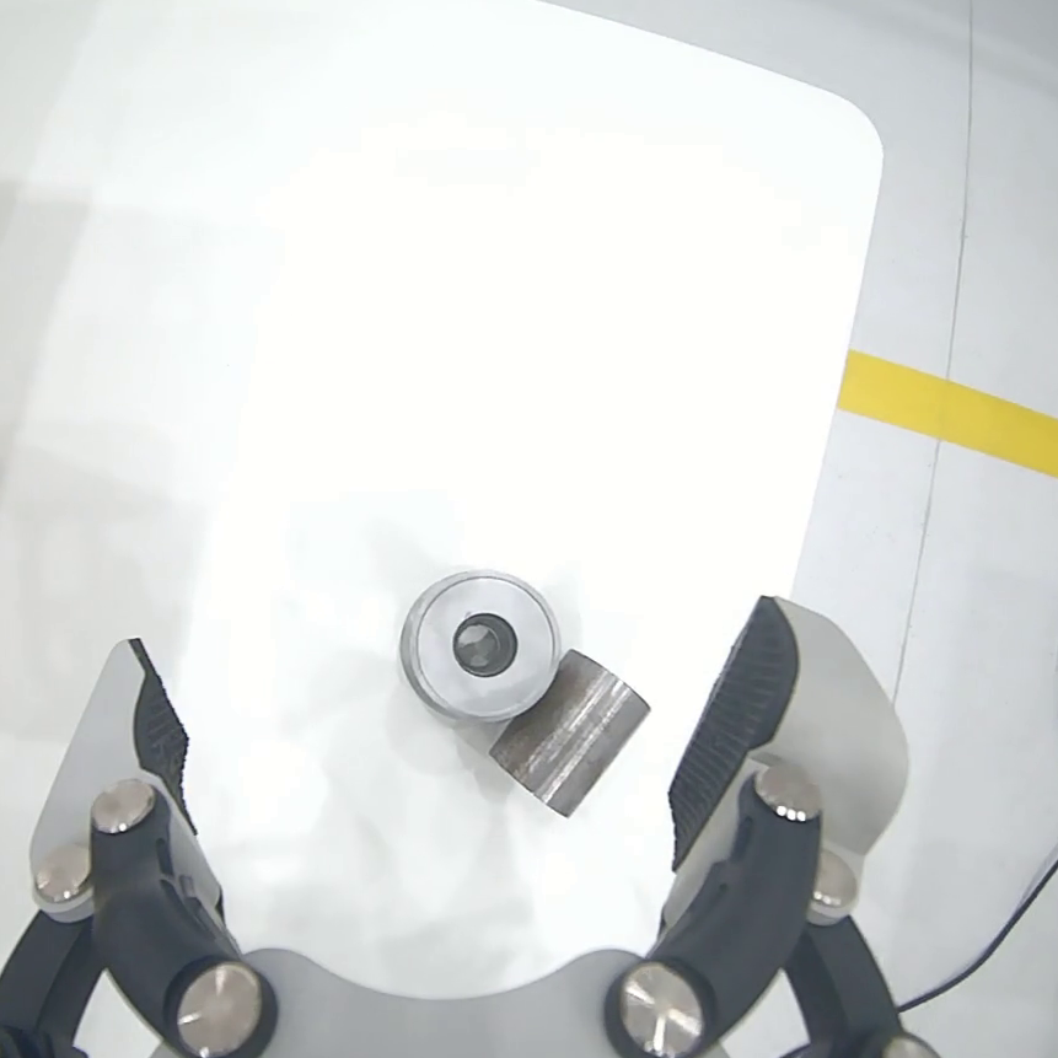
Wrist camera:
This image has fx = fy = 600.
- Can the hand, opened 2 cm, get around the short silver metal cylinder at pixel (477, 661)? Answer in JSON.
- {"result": false}
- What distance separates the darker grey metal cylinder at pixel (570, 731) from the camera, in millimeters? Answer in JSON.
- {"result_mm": 207}
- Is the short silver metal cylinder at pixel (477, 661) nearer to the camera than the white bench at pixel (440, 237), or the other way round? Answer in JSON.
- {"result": "short silver metal cylinder"}
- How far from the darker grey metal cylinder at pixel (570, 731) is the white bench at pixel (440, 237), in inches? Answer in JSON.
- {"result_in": 8.4}
